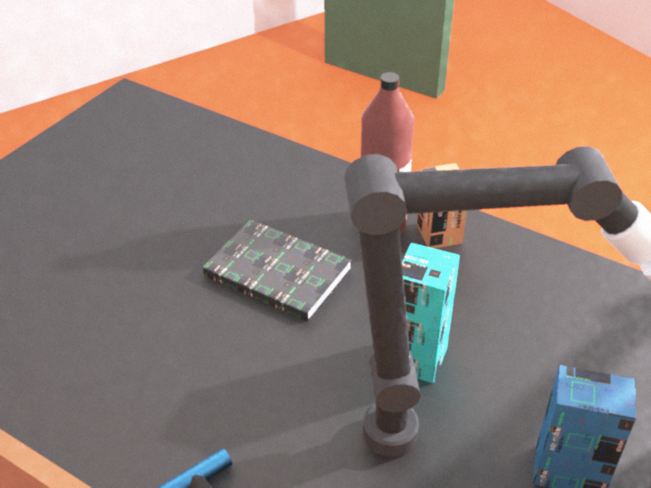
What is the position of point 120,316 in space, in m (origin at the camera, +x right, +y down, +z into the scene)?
(-0.340, 0.120, 1.395)

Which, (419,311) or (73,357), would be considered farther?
(73,357)

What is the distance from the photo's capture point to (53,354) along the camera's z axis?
1337 mm

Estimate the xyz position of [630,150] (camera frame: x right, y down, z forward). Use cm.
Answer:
(117.4, -35.9, 325.0)

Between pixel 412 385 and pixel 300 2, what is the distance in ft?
10.49

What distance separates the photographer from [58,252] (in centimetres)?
151.1

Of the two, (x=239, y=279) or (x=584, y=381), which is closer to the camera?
(x=584, y=381)

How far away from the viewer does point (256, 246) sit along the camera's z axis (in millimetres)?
1488

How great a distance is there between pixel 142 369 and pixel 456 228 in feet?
1.94

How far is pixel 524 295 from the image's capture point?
1.42 meters

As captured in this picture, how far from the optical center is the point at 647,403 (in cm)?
125.8

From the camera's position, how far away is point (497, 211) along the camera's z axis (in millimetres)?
2990

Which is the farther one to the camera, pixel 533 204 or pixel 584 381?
pixel 584 381

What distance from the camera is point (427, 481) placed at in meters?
1.16

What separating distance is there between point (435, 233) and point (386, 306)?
50.8 centimetres

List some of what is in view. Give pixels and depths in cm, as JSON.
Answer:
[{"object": "box", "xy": [429, 305], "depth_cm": 118.1}]

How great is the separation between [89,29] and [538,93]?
1.89 meters

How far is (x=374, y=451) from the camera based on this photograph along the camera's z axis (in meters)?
1.20
